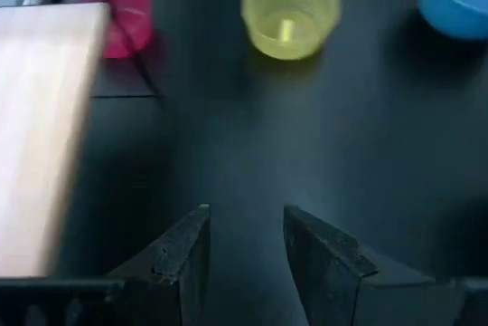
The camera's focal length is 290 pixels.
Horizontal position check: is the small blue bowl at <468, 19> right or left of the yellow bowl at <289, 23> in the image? Right
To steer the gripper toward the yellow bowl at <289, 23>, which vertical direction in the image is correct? Up
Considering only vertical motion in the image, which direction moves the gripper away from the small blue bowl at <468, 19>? Down
